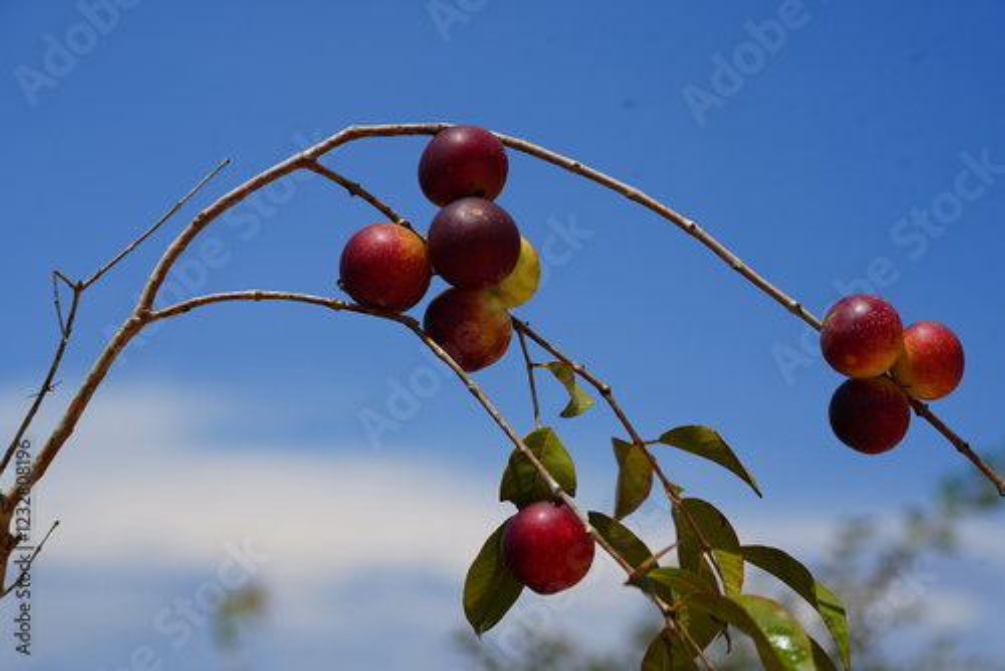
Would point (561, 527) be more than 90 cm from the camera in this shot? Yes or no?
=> no
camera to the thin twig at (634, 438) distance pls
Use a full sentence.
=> The thin twig at (634, 438) is at a depth of 45.5 cm.
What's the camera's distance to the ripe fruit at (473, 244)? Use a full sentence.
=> The ripe fruit at (473, 244) sits 43.7 cm from the camera.
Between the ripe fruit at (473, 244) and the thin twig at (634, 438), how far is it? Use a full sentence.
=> The estimated distance from the ripe fruit at (473, 244) to the thin twig at (634, 438) is 7.2 cm.
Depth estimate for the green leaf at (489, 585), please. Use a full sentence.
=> The green leaf at (489, 585) is at a depth of 43.7 cm.
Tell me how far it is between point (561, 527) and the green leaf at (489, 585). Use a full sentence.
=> The actual distance between point (561, 527) and the green leaf at (489, 585) is close to 4.0 cm.
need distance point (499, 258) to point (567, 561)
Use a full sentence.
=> Point (499, 258) and point (567, 561) sit about 8.7 cm from each other.
